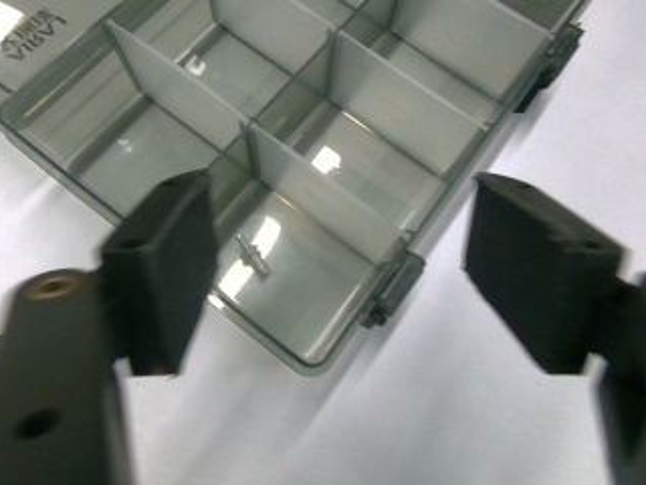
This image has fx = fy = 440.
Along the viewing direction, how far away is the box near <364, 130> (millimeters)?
189 mm.
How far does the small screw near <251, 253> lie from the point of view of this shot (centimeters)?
16.9 cm or so.
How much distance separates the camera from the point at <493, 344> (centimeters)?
It's about 16.8 cm away.
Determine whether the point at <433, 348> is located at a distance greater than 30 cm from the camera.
no
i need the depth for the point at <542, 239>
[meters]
Somewhere near 0.080 m.
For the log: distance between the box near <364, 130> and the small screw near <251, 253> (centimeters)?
Roughly 7.2 cm.
